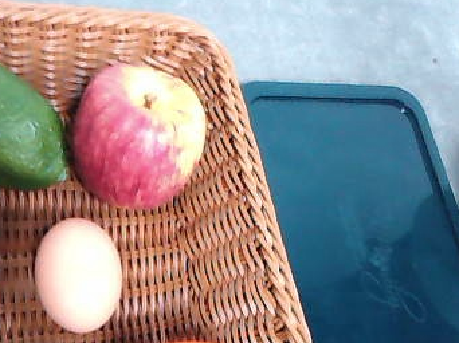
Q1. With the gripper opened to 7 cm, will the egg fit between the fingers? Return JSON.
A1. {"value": true}

